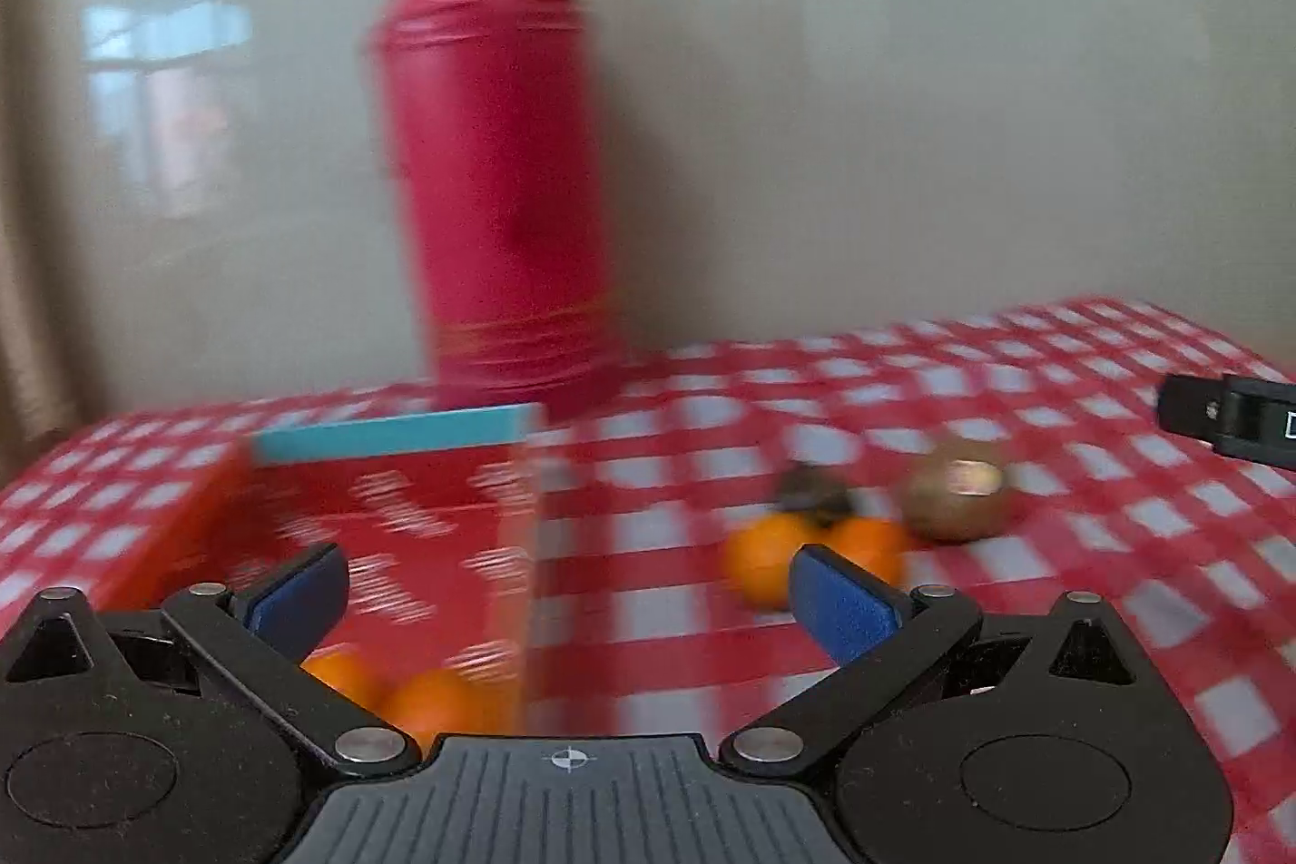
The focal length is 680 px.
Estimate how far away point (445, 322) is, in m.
0.45
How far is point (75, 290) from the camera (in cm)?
58.9
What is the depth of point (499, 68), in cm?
36.6
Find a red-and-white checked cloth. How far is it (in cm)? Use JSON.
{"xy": [1070, 574], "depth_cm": 23.1}
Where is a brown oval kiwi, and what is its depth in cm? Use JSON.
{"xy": [960, 497], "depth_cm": 25.7}
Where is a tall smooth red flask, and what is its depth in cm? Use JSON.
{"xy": [496, 160], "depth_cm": 38.7}
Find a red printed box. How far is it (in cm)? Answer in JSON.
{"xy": [423, 537], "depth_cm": 34.1}
